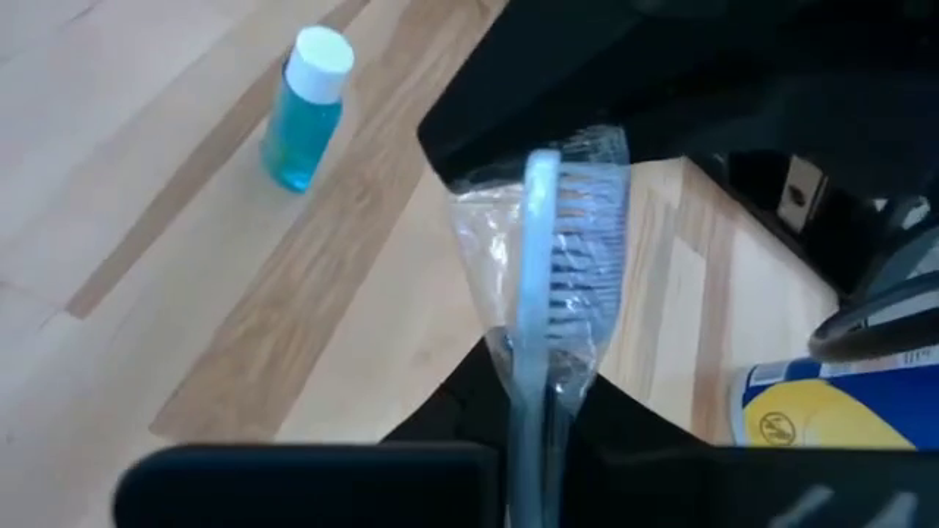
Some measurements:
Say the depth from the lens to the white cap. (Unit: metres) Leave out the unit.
0.183
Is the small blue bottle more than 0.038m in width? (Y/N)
N
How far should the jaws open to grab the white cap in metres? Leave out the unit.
0.022
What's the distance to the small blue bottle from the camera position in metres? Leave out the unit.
0.197
